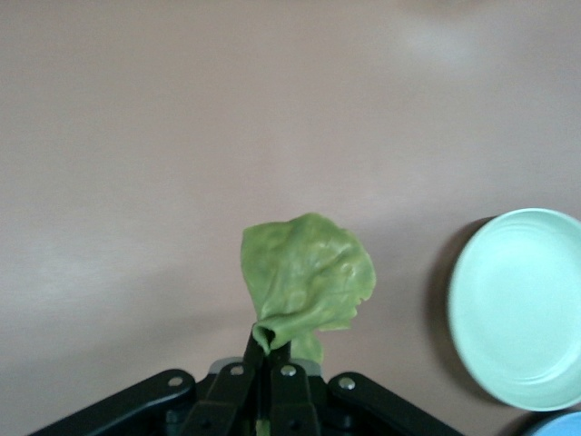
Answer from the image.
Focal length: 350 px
Since the plate located at (515, 281) won't move, the lettuce must go to the right in the image to meet it.
the depth move for the plate located at (515, 281) to reach the lettuce, relative to the camera, is closer
